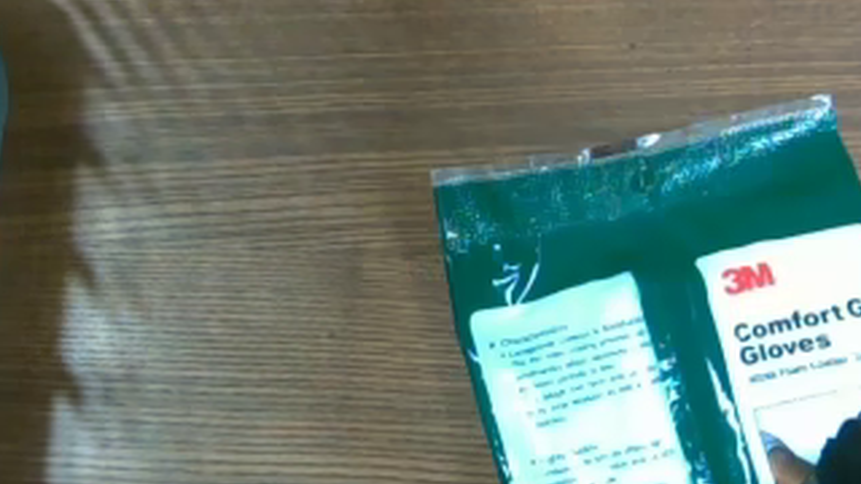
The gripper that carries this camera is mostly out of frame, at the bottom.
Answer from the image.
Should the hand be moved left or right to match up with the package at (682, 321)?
right
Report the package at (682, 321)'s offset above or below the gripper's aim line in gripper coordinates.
8.3 cm down
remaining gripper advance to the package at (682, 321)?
~14.2 cm
